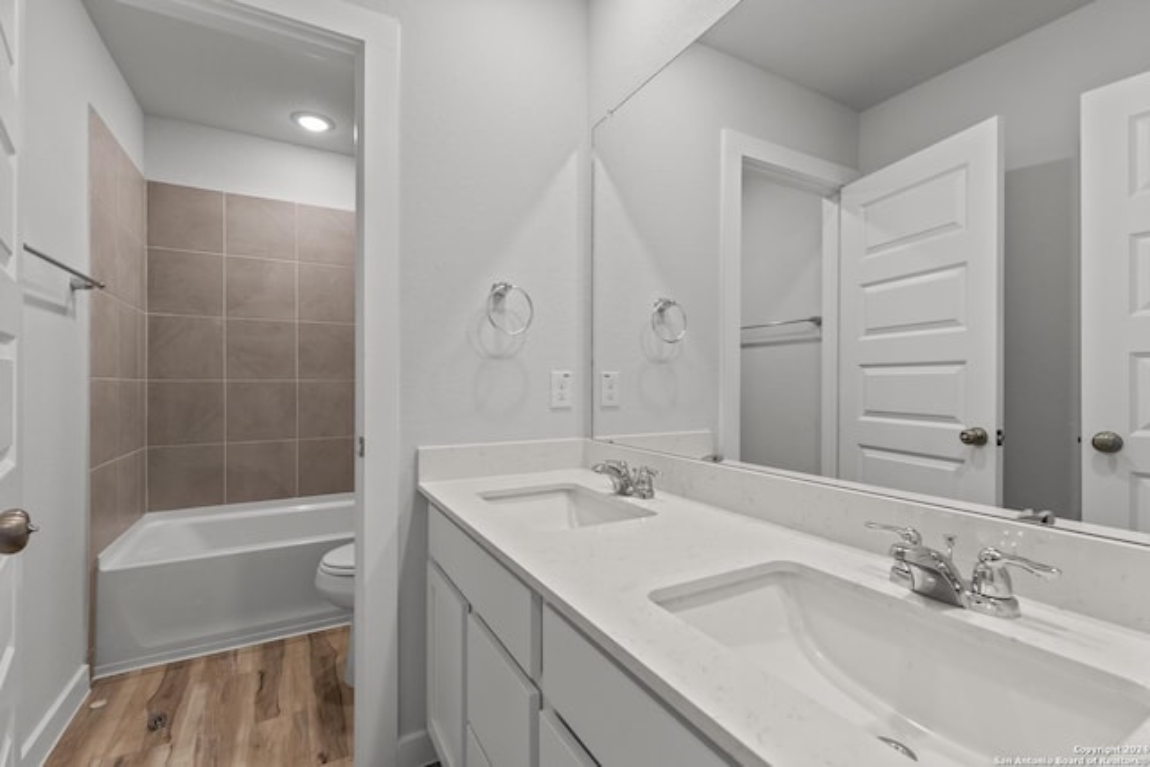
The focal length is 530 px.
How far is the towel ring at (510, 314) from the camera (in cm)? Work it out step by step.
Edge pixels: (509, 282), (509, 335)
Physical size: about 16.3 cm
Size in pixels = 335 - 282 = 53 px
Distance = focal length * physical size / size in pixels = 530 * 16.3 / 53 = 163.0 cm
